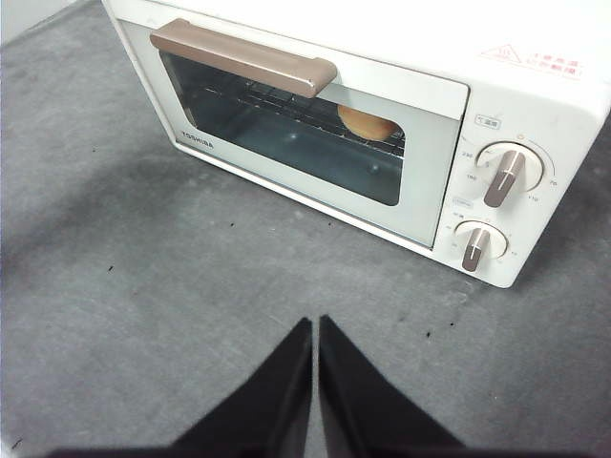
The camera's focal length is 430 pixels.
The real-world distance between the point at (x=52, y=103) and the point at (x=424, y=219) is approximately 529 mm.
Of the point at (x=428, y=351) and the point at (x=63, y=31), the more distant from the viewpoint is the point at (x=63, y=31).
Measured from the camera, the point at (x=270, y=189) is 440 mm away.
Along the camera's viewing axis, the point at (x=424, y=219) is 335 mm out.
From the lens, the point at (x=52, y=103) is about 583 mm away.
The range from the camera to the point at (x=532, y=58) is 222 mm.
